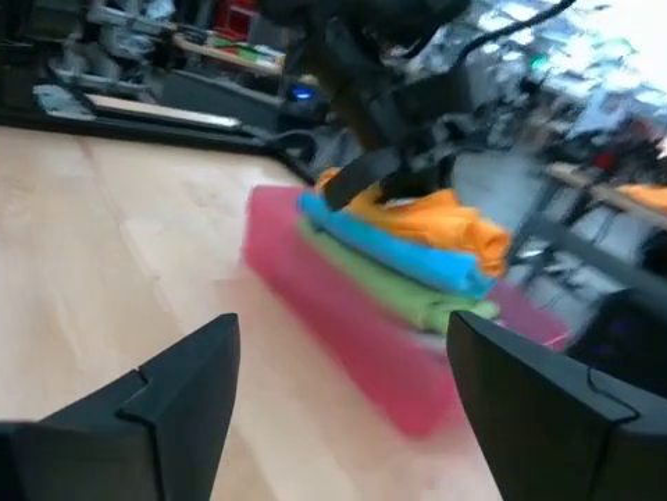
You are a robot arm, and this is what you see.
Seen from the camera, the surface at (x=22, y=137) lies at a depth of 18.7 inches.
Measured from the camera, the surface at (x=527, y=400) is 3.1 inches away.
Between the surface at (x=218, y=39) and the surface at (x=413, y=191), the one that comes first in depth is the surface at (x=413, y=191).
The distance separating the surface at (x=413, y=191) and the surface at (x=448, y=144) is roughly 1.8 inches.
The distance separating the surface at (x=213, y=344) and the surface at (x=22, y=137) is roughly 20.7 inches.
From the lens, the surface at (x=136, y=439) is about 2.1 inches away.
A string stretched from the surface at (x=136, y=439) to the surface at (x=527, y=400) would measure 2.4 inches.
